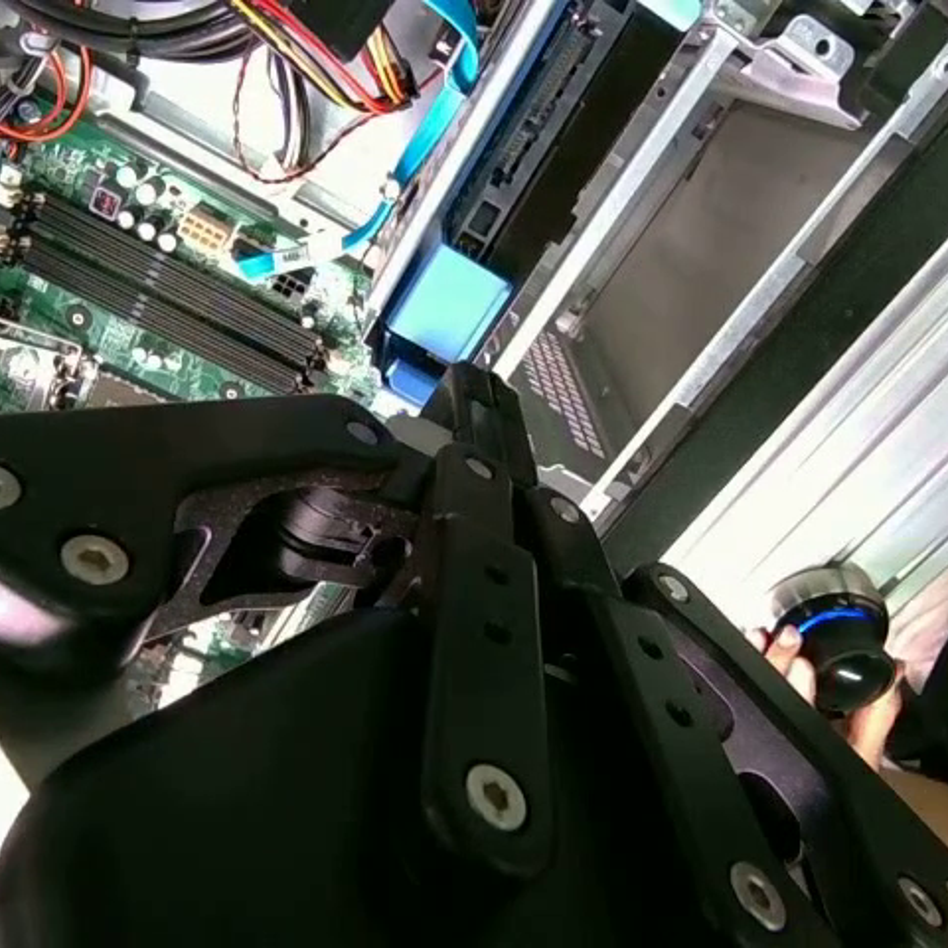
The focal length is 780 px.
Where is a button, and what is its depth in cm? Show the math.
Location: (836, 640)
Edges: (805, 569), (874, 698)
Span in the image = √((874 - 805)² + (698 - 569)²) = 146 px
Real span ≈ 7.5 cm
Distance = focal length · real span / span in the image = 780 · 7.5 / 146 = 40.1 cm
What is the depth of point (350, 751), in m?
0.072
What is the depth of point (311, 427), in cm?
10.9
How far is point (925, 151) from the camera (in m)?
0.166
